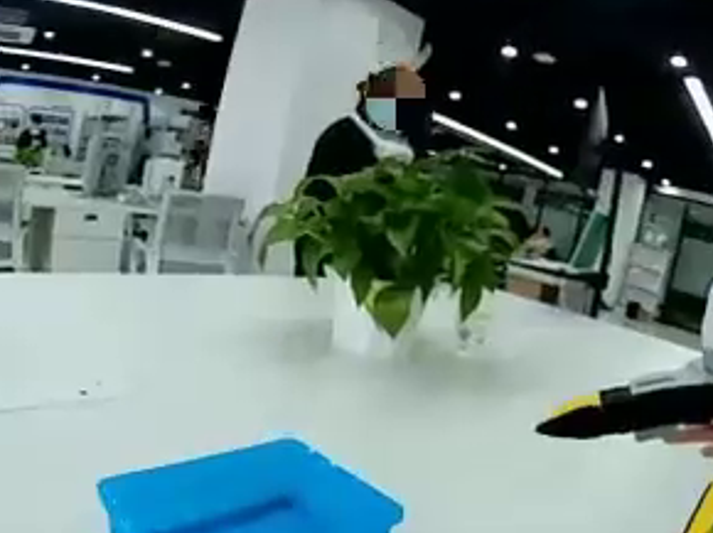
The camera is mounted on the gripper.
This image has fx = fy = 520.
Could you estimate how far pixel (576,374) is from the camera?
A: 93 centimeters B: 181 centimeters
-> A: 93 centimeters
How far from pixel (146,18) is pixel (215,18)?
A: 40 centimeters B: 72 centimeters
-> B: 72 centimeters
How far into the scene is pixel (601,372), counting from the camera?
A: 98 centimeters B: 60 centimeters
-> A: 98 centimeters
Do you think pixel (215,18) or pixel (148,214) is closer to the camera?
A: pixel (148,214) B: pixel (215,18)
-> A: pixel (148,214)
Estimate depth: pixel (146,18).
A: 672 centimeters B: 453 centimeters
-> B: 453 centimeters
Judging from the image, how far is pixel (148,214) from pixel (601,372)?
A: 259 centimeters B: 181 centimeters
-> A: 259 centimeters
